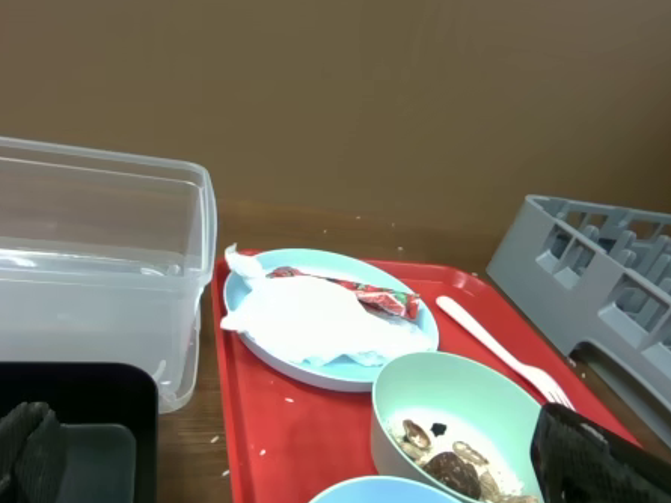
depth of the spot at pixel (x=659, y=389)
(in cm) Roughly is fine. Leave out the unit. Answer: 39
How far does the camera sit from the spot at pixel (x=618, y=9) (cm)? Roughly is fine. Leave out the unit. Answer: 64
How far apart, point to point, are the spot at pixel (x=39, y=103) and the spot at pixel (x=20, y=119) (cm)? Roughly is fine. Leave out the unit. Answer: 3
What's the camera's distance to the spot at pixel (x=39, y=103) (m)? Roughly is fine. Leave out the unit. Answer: 0.50
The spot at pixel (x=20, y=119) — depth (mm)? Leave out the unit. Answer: 507
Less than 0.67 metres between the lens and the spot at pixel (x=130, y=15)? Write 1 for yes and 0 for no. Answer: 1
